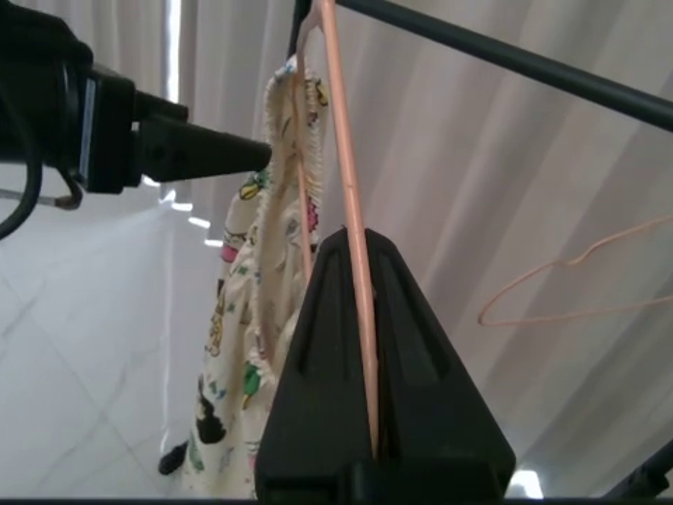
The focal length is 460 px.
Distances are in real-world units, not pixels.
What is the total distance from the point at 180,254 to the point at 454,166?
112.8 centimetres

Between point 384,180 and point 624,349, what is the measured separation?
707mm

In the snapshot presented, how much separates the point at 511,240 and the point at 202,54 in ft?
3.964

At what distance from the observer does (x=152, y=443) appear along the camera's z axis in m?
1.171

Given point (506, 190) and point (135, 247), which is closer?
point (506, 190)

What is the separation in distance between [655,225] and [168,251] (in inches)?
60.95

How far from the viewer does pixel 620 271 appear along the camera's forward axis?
38.65 inches

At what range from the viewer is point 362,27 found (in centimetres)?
113.3

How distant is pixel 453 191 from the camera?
116.1cm

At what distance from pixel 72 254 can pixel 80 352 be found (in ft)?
1.547

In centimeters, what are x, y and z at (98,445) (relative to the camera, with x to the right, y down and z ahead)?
(-61.1, 49.6, 113.0)

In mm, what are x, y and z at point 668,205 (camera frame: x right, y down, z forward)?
(633, -90, 884)

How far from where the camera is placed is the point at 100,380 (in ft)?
4.172

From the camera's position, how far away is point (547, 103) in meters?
0.948

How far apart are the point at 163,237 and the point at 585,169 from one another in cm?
150.6

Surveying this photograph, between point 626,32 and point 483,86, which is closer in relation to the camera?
point 626,32

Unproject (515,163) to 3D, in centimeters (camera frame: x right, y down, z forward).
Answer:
(40.3, -20.1, 103.9)

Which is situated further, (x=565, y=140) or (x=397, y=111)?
(x=397, y=111)

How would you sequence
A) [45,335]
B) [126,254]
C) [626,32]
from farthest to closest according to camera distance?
[126,254]
[45,335]
[626,32]

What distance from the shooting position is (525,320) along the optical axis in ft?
3.814

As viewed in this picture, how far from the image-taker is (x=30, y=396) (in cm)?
118.3

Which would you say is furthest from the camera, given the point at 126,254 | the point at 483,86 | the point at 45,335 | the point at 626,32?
the point at 126,254

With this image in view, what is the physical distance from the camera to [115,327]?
1.429m
